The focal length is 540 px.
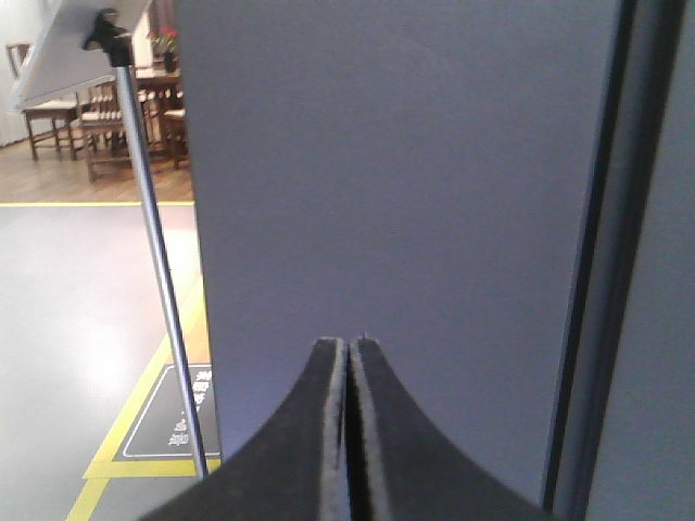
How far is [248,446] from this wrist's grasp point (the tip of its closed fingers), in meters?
0.047

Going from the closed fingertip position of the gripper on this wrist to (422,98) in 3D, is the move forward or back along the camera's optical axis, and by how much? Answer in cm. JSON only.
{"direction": "forward", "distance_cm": 36.0}

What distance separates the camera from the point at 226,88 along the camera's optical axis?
1.565 ft

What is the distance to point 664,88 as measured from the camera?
1.495 feet

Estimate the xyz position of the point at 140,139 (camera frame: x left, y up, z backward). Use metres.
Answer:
(0.307, 0.158, -0.802)

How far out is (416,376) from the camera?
22.68 inches

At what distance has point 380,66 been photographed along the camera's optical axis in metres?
0.471

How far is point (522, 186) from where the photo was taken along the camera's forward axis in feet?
1.668

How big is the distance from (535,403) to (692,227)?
23.8 centimetres

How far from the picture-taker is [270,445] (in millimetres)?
75

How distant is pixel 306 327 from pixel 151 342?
1.586 m

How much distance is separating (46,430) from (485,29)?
1.644 meters

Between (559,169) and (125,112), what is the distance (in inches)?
23.73

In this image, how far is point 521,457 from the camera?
61.6cm

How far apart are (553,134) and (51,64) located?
1.930ft

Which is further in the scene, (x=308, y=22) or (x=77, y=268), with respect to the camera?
(x=77, y=268)

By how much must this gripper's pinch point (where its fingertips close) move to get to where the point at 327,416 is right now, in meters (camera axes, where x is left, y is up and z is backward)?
(0.003, 0.003, 0.036)

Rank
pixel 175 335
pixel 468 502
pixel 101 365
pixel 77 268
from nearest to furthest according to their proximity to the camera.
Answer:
1. pixel 468 502
2. pixel 175 335
3. pixel 101 365
4. pixel 77 268

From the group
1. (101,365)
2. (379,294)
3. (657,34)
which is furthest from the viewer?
(101,365)

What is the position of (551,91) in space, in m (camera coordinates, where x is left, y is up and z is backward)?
(-0.181, 0.137, -0.479)

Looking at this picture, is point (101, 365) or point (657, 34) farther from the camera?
point (101, 365)

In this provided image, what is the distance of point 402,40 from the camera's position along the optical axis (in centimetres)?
46.4

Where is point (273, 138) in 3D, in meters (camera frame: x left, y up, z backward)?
(0.068, 0.098, -0.492)

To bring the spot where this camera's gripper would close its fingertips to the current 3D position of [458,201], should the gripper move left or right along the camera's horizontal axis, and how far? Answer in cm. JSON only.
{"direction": "right", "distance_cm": 10.7}

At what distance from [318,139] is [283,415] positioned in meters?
0.426

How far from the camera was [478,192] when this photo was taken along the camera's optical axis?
0.510 meters

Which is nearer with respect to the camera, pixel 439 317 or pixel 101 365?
pixel 439 317
